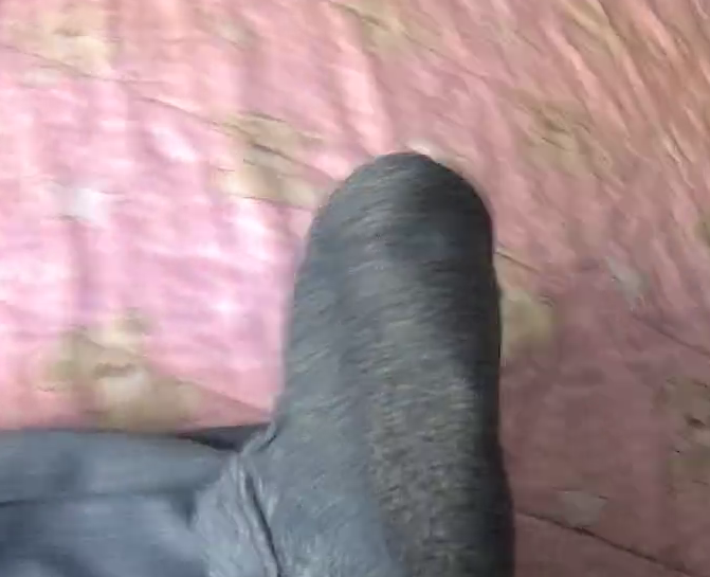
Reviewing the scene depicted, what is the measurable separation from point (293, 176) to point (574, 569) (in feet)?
0.651

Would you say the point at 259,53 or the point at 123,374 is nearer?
the point at 123,374

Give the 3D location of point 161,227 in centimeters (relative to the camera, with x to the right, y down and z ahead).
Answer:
(-7.6, -2.6, 30.6)

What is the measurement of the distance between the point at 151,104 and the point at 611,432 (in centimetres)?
24.5

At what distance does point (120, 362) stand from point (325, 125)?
5.89 inches

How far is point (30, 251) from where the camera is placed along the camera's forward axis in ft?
0.930

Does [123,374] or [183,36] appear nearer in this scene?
[123,374]

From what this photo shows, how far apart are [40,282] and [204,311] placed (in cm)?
6.4

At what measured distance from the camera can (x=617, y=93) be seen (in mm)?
449

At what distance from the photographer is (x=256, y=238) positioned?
1.038ft

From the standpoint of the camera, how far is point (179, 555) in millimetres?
225

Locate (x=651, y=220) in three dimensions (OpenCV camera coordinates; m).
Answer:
(0.154, -0.040, 0.399)

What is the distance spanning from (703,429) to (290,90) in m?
0.248

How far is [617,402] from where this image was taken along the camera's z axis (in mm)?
328

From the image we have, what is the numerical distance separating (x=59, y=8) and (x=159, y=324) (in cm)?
18.1

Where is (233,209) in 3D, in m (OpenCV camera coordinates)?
(-0.050, -0.033, 0.320)

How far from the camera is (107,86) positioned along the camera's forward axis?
0.334 m

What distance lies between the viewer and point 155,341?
28.0cm

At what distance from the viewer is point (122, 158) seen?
317 millimetres

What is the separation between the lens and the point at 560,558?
0.918 feet
